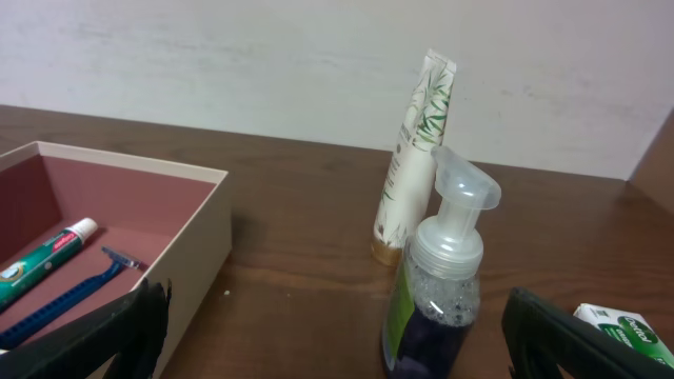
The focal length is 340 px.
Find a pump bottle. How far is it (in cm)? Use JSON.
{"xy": [434, 305], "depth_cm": 19.1}
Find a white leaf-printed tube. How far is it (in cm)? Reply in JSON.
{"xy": [403, 203], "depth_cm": 31.9}
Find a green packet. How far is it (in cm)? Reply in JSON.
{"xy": [623, 324], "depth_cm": 28.3}
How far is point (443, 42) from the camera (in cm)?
51.5
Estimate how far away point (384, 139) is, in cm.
60.2
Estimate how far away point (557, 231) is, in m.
0.451
